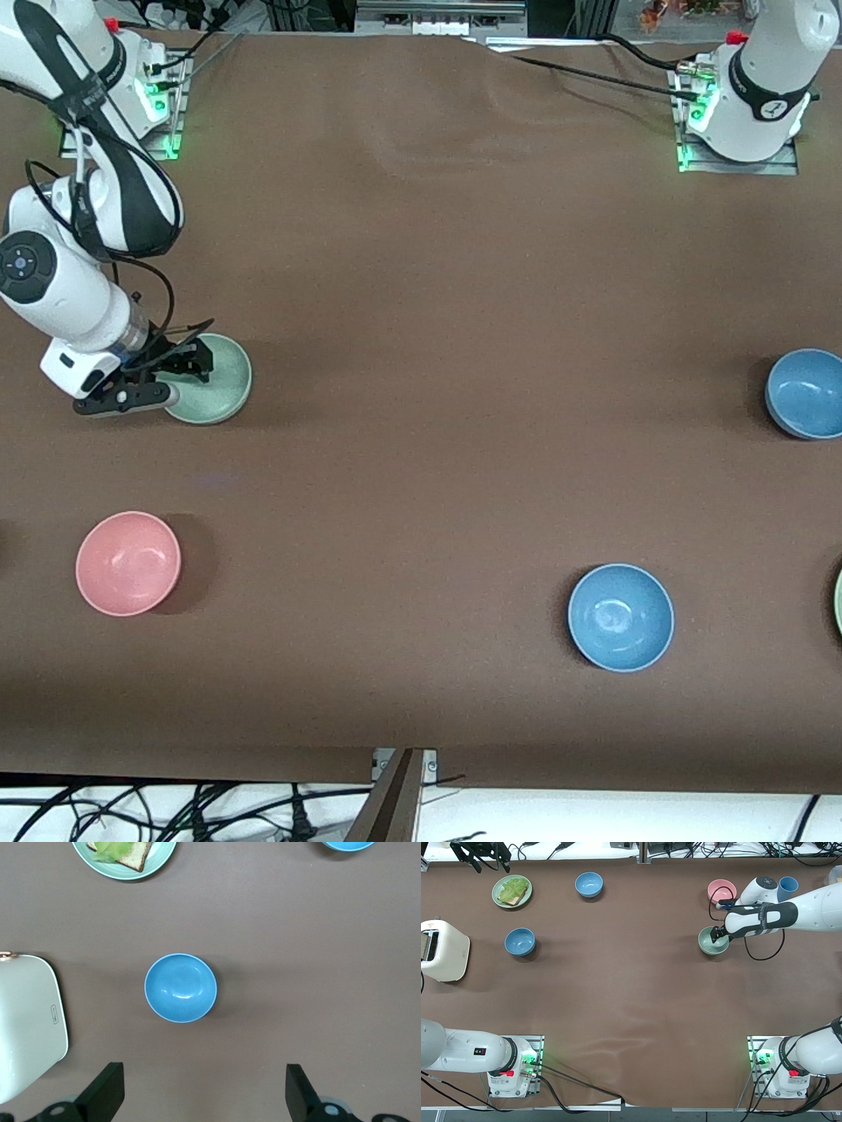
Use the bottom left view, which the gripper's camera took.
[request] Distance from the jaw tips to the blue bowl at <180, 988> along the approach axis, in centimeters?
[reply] 39.6 centimetres
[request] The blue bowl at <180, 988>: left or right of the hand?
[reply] Left
